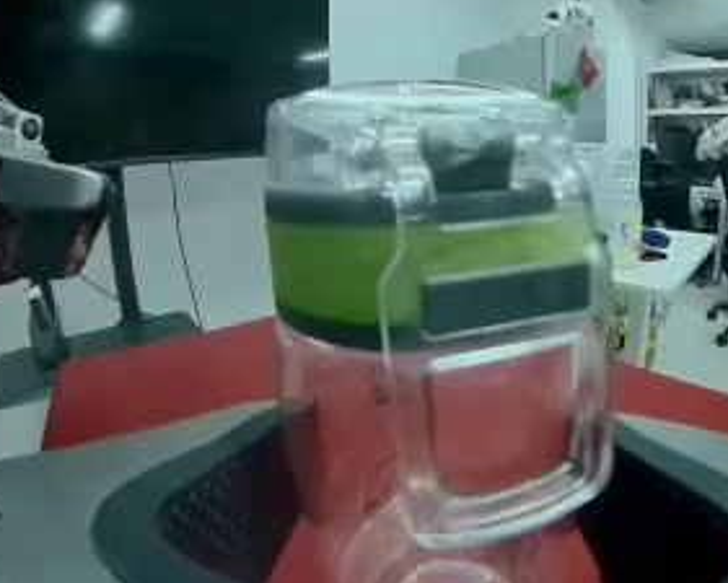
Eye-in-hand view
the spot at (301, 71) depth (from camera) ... 94.2 cm
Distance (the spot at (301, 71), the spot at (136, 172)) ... 60.8 cm
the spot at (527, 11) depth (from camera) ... 169.5 cm
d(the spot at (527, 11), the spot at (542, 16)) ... 11.0 cm
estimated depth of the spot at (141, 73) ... 73.1 cm
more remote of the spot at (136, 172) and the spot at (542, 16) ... the spot at (542, 16)
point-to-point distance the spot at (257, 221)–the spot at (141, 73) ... 69.7 cm
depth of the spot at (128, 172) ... 112.2 cm
